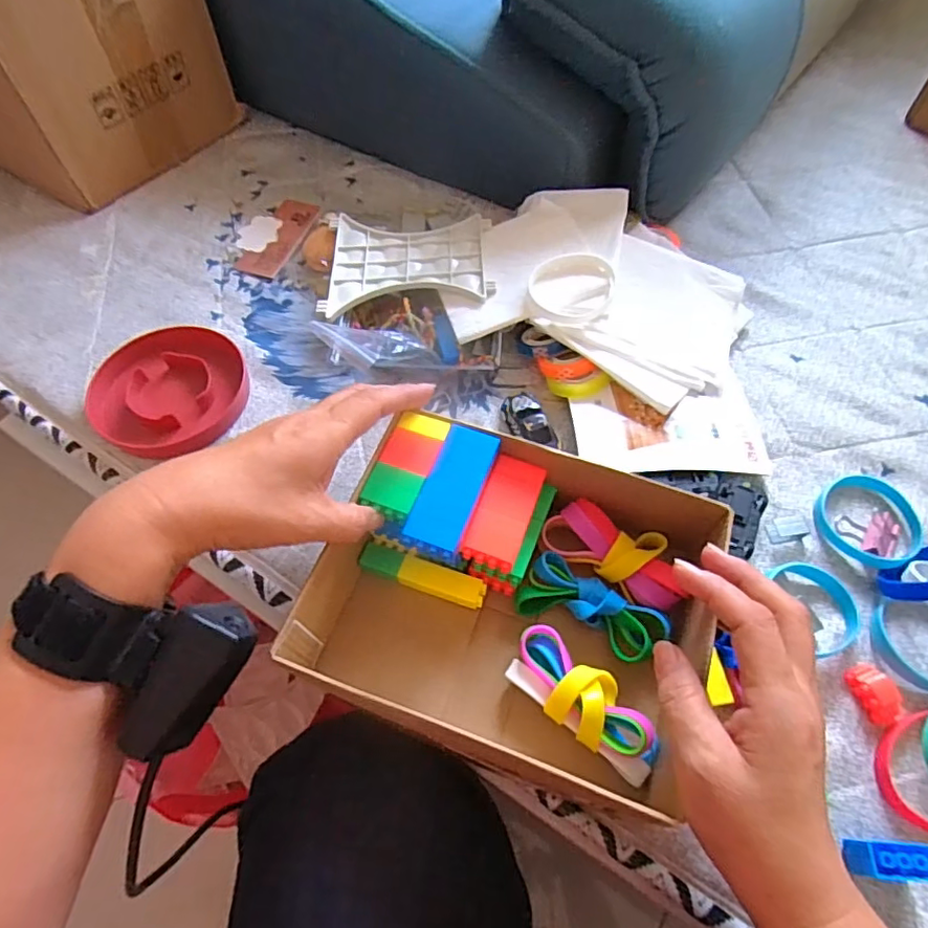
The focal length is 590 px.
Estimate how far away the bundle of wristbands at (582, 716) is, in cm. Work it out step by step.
Opposite edges: (519, 644), (657, 758)
Physical span ≈ 10.0 cm
Span in the image = √((657 - 519)² + (758 - 644)²) = 179 px
Distance from the camera = focal length × physical span / span in the image = 590 × 10.0 / 179 = 33.0 cm
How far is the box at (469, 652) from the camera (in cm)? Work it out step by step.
Opposite edges: (323, 548), (704, 673)
Physical span ≈ 23.7 cm
Span in the image = √((704 - 323)² + (673 - 548)²) = 401 px
Distance from the camera = focal length × physical span / span in the image = 590 × 23.7 / 401 = 34.9 cm
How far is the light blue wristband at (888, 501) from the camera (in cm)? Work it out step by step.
Opposite edges: (813, 524), (921, 524)
Physical span ≈ 7.5 cm
Span in the image = 921 - 813 = 108 px
Distance from the camera = focal length × physical span / span in the image = 590 × 7.5 / 108 = 41.0 cm
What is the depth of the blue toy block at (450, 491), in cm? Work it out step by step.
Opposite edges: (475, 429), (426, 549)
Physical span ≈ 7.6 cm
Span in the image = √((475 - 426)² + (549 - 429)²) = 130 px
Distance from the camera = focal length × physical span / span in the image = 590 × 7.6 / 130 = 34.5 cm
